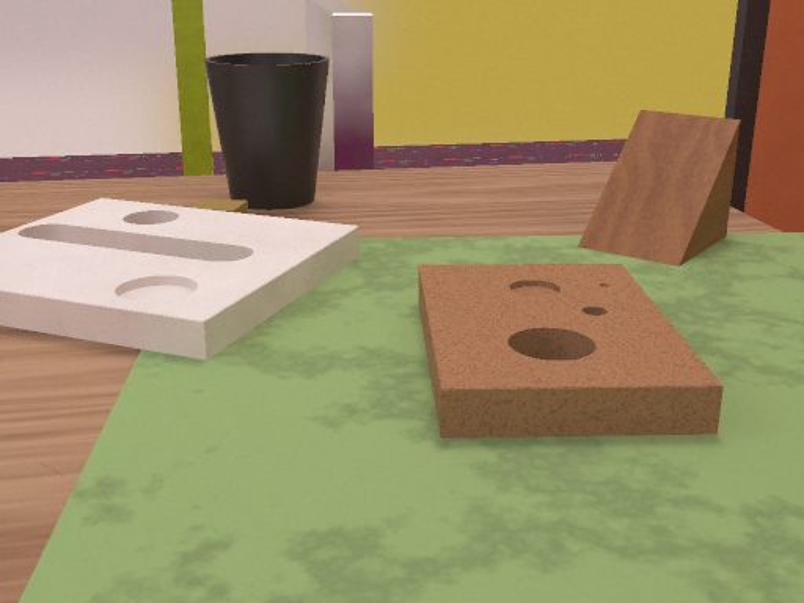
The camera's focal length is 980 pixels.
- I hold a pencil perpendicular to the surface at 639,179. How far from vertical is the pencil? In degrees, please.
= 43
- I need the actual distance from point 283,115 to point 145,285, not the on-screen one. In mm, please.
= 208
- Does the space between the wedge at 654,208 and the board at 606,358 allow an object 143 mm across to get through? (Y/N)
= N
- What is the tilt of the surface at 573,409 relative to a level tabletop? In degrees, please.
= 90
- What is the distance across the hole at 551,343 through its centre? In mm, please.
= 34
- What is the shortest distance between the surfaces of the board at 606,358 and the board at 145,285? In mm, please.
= 59
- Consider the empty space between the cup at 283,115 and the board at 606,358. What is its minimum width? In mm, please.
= 204
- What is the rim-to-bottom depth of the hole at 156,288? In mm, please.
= 5
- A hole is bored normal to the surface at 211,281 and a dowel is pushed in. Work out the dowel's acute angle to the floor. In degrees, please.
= 90
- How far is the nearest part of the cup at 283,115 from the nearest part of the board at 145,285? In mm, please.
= 72
